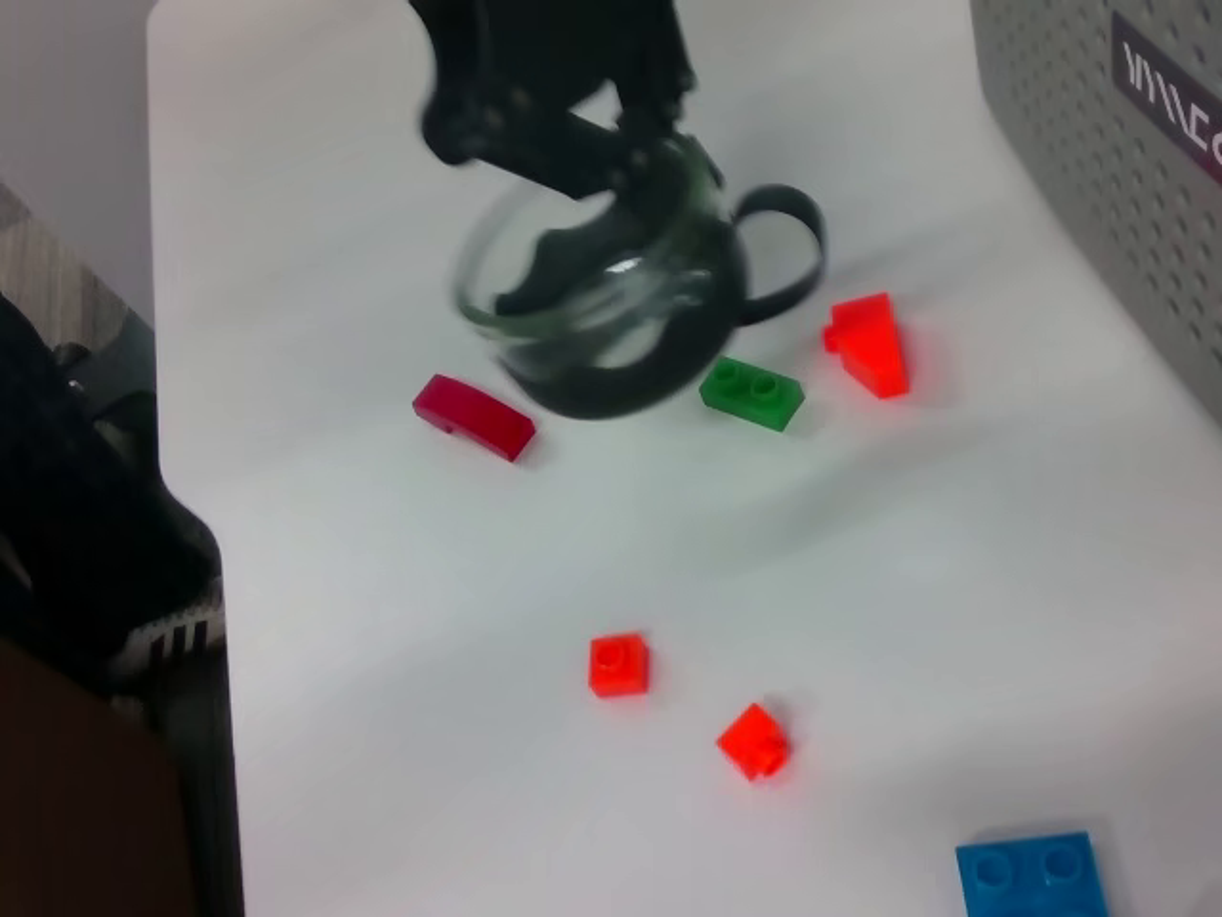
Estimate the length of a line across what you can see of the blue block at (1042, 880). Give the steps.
Actual size ≈ 3.0 cm
Edges: (964, 889), (1097, 874)
Size in pixels = sqrt((1097 - 964)^2 + (889 - 874)^2) = 134 px
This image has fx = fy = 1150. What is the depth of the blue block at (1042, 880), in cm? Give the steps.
Distance = focal length * actual size / size in pixels = 1150 * 3.0 / 134 = 25.7 cm
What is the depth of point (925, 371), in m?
0.375
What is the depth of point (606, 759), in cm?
33.6
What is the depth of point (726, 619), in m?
0.348
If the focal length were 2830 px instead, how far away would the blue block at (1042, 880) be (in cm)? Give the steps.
Distance = focal length * actual size / size in pixels = 2830 * 3.0 / 134 = 63.4 cm
